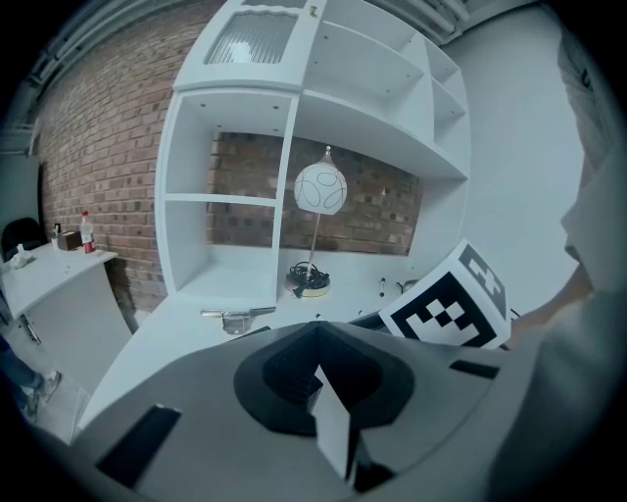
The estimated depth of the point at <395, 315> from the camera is 9.1 centimeters.
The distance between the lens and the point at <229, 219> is 55.1 centimeters.
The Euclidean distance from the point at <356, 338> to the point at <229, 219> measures 62.7 centimeters.
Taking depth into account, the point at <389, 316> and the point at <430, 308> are 2.9 centimeters apart.
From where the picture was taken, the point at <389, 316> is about 9.4 centimeters away.
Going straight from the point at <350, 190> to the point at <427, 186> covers 42.2 centimeters.
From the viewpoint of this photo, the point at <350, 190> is 63.0 centimeters away.
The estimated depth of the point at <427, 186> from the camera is 62.0 centimeters.
